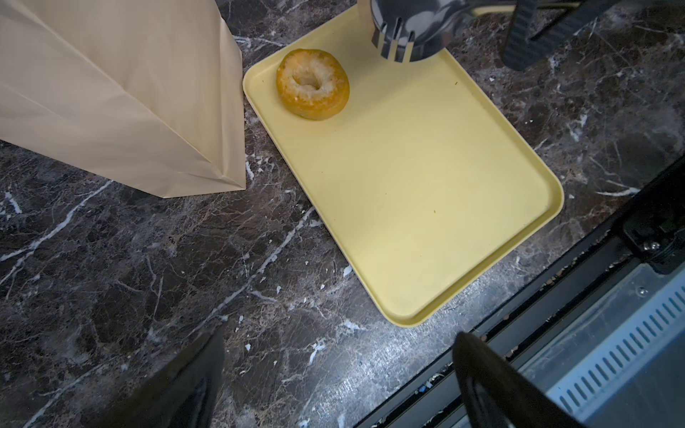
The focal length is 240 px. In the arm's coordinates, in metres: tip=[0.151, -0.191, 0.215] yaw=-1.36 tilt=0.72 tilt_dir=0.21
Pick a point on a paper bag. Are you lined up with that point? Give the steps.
Paper bag: pixel (122, 75)
Where the gripper would land if lowered straight down: (337, 296)
Gap right in the picture ≈ -0.130 m
Gap up in the picture ≈ 0.135 m
Picture right, in the arm's axes = (cos(yaw), sin(yaw)) = (cos(-1.36), sin(-1.36)) = (0.209, -0.978)
Picture up, in the arm's axes = (-sin(yaw), cos(yaw)) = (0.978, 0.209)
Move = gap right × picture right + gap up × picture up = -0.130 × (0.209, -0.978) + 0.135 × (0.978, 0.209) = (0.105, 0.155) m
New position = tip + move = (0.151, -0.191) + (0.105, 0.155) = (0.256, -0.036) m
Distance to move = √(0.105² + 0.155²) = 0.187 m
Lined up (within 0.02 m)? 0.187 ≥ 0.02, so no
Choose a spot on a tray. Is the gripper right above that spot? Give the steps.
Tray: pixel (429, 188)
Where the gripper would land if lowered straight down: (337, 296)
Gap right in the picture ≈ 0.121 m
Gap up in the picture ≈ 0.127 m
Picture right, in the arm's axes = (cos(yaw), sin(yaw)) = (cos(-1.36), sin(-1.36)) = (0.209, -0.978)
Picture up, in the arm's axes = (-sin(yaw), cos(yaw)) = (0.978, 0.209)
Move = gap right × picture right + gap up × picture up = 0.121 × (0.209, -0.978) + 0.127 × (0.978, 0.209) = (0.149, -0.092) m
New position = tip + move = (0.151, -0.191) + (0.149, -0.092) = (0.300, -0.283) m
Distance to move = √(0.149² + (-0.092)²) = 0.175 m
Lined up (within 0.02 m)? 0.175 ≥ 0.02, so no
